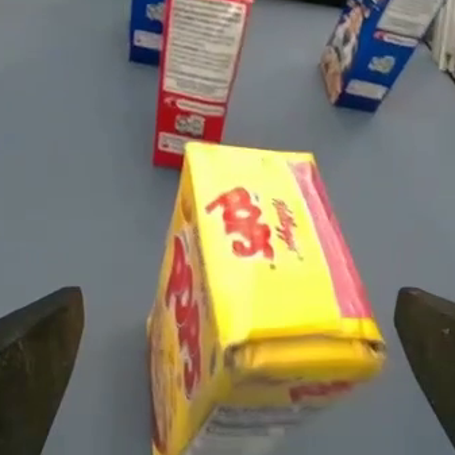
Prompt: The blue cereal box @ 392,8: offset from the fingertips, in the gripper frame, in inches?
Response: right 5.0, up 3.9 and forward 10.0

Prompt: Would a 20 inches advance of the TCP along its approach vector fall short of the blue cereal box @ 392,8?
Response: No

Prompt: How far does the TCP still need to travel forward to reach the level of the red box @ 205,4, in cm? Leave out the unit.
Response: 13.3

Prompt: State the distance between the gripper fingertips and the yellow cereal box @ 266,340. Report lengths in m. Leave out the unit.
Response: 0.017

